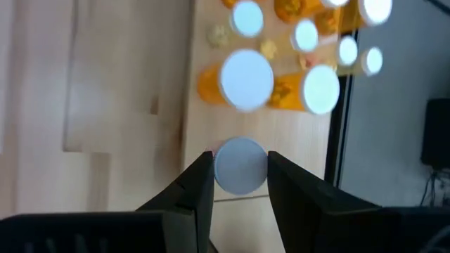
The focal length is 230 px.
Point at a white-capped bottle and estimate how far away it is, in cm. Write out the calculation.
Position in the image: (240, 166)
Endpoints: (234, 137), (246, 194)
Span in the image = √((246 - 234)² + (194 - 137)²) = 58 px
Physical span ≈ 2.5 cm
Depth = focal length · physical span / span in the image = 230 · 2.5 / 58 = 9.9 cm
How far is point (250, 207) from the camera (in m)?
0.318
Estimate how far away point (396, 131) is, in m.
1.942
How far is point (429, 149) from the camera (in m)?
2.089
